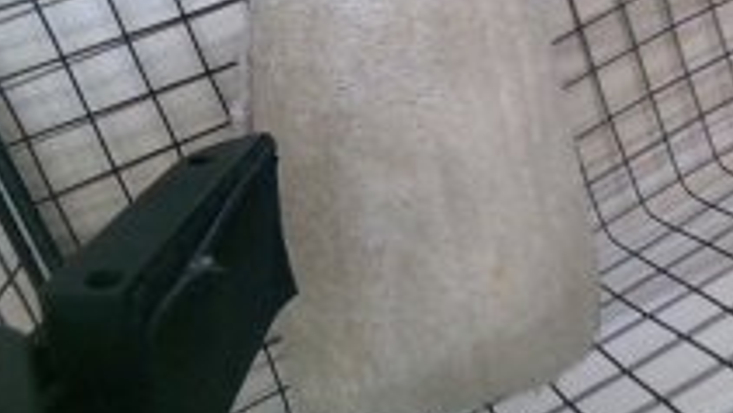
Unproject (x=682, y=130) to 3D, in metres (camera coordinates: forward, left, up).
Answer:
(0.198, -0.088, 0.021)

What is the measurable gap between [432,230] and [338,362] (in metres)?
0.029

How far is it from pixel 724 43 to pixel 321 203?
0.132 meters

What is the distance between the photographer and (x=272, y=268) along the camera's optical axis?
0.099 meters

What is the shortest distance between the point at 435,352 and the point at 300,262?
2.7cm

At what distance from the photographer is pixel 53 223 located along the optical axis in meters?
0.175

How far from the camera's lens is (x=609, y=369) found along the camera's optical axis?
0.212 meters

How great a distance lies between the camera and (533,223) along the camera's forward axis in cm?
12.8

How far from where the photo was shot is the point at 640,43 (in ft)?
0.623

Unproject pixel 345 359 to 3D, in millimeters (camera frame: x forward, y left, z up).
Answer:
(133, 3, -26)

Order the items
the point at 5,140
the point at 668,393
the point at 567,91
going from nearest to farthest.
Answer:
the point at 5,140
the point at 567,91
the point at 668,393

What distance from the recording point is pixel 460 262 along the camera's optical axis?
0.412ft

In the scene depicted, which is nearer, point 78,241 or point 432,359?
point 432,359

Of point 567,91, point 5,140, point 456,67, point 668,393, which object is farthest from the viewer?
point 668,393

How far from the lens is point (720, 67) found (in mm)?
196

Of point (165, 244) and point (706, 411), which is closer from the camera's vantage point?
point (165, 244)

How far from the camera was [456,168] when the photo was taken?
12.5 cm

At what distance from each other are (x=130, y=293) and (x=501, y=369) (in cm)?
7.9

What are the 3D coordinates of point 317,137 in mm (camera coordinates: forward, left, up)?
(126, 8, 12)

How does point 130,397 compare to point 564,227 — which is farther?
point 564,227

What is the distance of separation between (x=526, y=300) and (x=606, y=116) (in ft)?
0.277

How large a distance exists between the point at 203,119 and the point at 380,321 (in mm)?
71

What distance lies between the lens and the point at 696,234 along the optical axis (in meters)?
0.207
